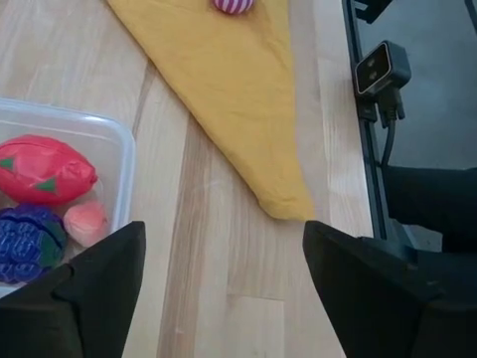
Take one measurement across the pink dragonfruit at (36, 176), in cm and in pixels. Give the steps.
Physical span ≈ 4.5 cm
Edges: (34, 204), (41, 136)
Span in pixels = √((41 - 34)² + (204 - 136)²) = 68 px
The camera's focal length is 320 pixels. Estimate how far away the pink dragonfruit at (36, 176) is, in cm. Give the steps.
Depth = focal length · physical span / span in pixels = 320 · 4.5 / 68 = 21.2 cm
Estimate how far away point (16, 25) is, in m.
0.295
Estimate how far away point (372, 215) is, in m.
0.301
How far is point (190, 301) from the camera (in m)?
0.232
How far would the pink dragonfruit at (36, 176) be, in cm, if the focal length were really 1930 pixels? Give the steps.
Depth = focal length · physical span / span in pixels = 1930 · 4.5 / 68 = 127.7 cm
